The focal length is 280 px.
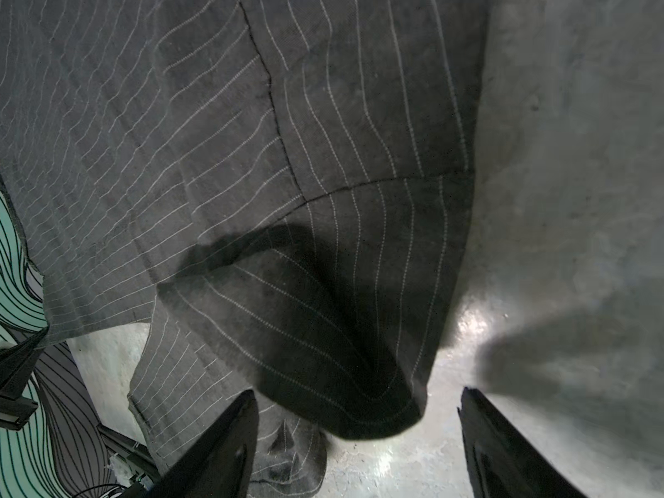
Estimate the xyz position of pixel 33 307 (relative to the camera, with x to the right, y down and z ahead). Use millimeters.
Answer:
(-578, 106, 604)

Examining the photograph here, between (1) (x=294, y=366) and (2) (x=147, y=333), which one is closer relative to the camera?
(1) (x=294, y=366)

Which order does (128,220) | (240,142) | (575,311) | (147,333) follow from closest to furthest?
(575,311), (240,142), (128,220), (147,333)

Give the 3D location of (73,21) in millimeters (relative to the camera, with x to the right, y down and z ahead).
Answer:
(-166, -138, 196)

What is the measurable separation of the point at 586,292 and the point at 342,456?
0.482ft

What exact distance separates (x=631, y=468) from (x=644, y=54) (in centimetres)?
10.6

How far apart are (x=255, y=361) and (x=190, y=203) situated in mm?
98

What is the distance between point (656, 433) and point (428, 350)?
0.06 m

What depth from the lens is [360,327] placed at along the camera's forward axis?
113mm

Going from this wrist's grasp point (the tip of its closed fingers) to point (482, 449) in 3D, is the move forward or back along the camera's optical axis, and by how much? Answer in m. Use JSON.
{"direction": "back", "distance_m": 0.022}

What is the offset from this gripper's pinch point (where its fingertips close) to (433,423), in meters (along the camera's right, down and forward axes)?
(0.035, 0.019, 0.020)

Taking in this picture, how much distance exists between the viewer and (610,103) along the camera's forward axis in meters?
0.06

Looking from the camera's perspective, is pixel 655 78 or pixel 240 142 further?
pixel 240 142

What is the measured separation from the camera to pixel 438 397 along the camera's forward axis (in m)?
0.11

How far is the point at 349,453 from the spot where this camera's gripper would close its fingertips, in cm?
8.3

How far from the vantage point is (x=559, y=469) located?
8.9cm

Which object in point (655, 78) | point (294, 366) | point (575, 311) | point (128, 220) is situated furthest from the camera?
point (128, 220)

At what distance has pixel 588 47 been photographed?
0.196ft

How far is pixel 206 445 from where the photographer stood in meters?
0.07

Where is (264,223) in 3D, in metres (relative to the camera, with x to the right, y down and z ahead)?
(-0.030, -0.011, 0.130)

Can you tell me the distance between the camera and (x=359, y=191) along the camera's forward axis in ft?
0.32

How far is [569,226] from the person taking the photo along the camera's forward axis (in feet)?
0.23

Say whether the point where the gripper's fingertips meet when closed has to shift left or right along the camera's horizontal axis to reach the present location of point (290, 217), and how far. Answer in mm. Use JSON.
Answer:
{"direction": "left", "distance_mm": 25}

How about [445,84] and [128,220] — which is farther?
[128,220]

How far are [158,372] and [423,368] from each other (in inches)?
11.22

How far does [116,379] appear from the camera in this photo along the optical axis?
1.397ft

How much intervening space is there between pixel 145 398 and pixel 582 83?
437mm
